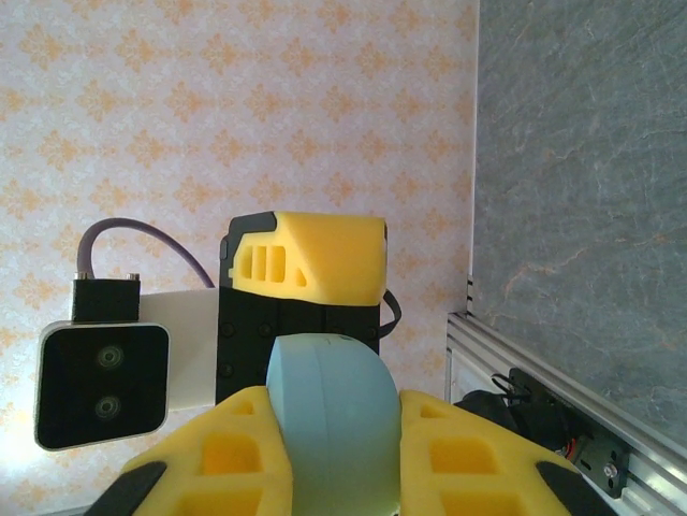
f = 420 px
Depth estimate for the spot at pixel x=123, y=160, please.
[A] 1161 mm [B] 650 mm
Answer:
B
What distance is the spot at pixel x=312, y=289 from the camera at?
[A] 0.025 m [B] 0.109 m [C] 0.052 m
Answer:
B
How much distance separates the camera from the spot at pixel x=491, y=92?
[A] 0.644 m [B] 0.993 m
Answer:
A
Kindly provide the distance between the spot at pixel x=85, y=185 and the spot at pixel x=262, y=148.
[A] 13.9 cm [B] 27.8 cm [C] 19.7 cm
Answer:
B
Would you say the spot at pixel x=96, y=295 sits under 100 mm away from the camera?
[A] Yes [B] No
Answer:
B
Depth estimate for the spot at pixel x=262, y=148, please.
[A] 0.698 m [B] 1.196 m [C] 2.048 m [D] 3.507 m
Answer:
A
